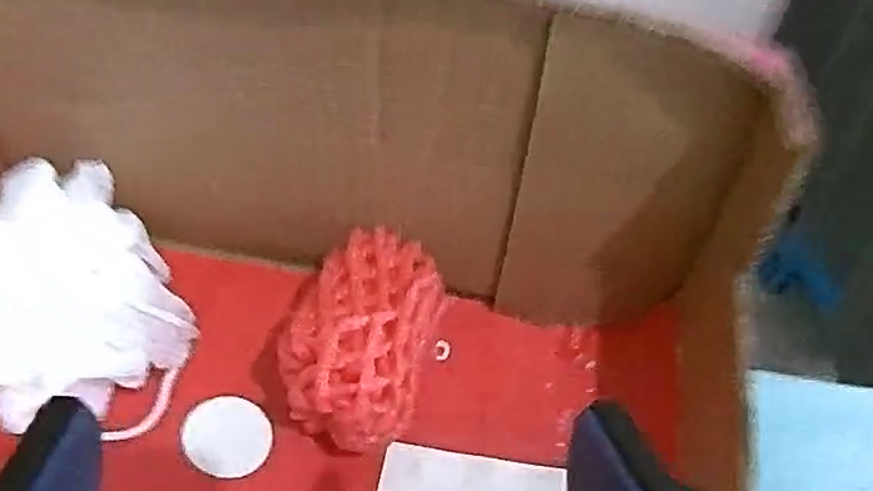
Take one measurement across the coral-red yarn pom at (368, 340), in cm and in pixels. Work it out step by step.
Actual span ≈ 4.4 cm
Endpoints: (289, 317), (425, 357)
Span in the image = √((425 − 289)² + (357 − 317)²) = 142 px
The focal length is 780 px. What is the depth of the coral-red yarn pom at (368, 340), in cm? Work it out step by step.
Distance from the camera = focal length × actual span / span in the image = 780 × 4.4 / 142 = 24.2 cm
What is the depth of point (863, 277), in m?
0.724
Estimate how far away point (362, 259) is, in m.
0.258
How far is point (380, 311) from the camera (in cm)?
23.3
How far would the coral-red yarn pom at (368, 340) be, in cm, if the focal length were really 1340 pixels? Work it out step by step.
Distance from the camera = focal length × actual span / span in the image = 1340 × 4.4 / 142 = 41.5 cm
